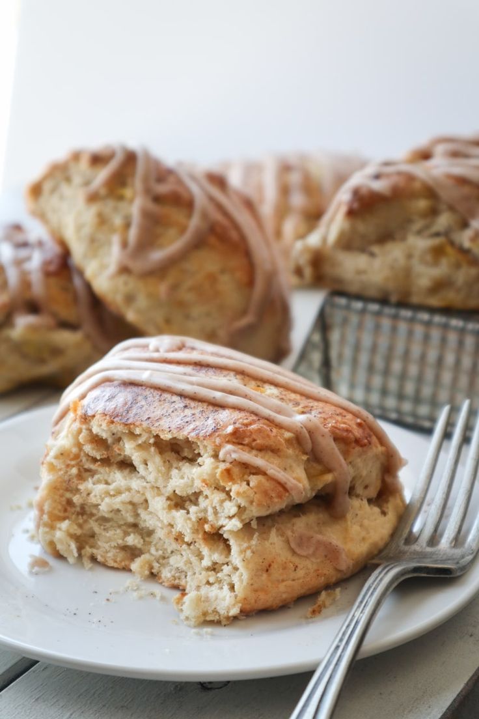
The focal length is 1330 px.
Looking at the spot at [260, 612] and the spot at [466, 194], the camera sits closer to the spot at [260, 612].
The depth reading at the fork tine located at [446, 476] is 34.1 centimeters.
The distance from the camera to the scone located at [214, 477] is 30.7 centimeters.
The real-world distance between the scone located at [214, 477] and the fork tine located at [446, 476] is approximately 6.8 centimeters.
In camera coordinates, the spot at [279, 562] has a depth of 30.6 centimeters.
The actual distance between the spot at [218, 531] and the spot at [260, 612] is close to 2.1 centimeters.
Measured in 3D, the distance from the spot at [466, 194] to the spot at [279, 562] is 18.7 centimeters.
